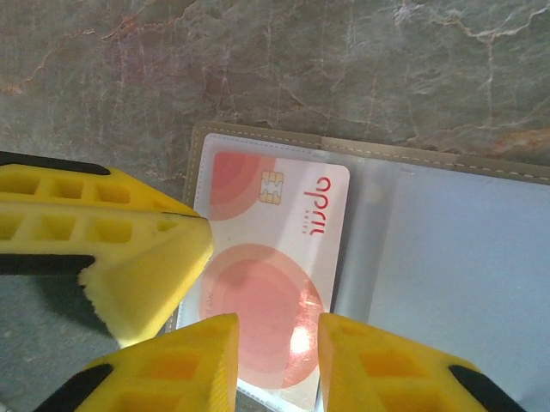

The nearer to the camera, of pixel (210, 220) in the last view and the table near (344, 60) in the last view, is the table near (344, 60) in the last view.
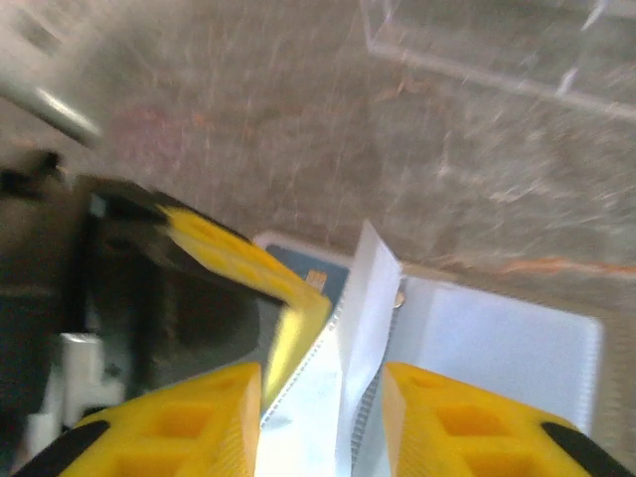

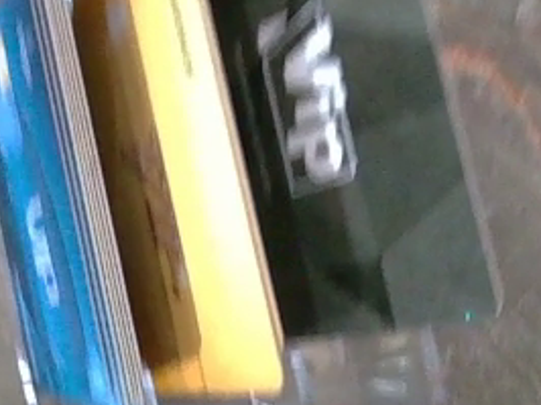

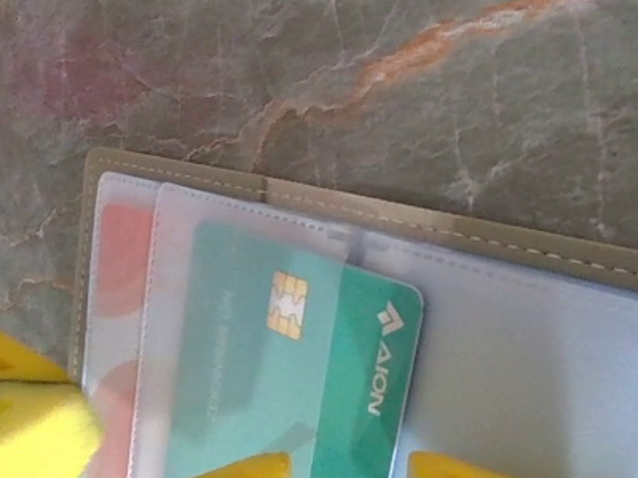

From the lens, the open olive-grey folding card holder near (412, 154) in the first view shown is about 0.10 meters away.
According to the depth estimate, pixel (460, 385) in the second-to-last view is 0.23 meters from the camera.
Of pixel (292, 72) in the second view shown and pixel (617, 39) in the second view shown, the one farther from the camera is pixel (292, 72) in the second view shown.
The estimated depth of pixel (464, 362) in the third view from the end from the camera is 0.14 meters.
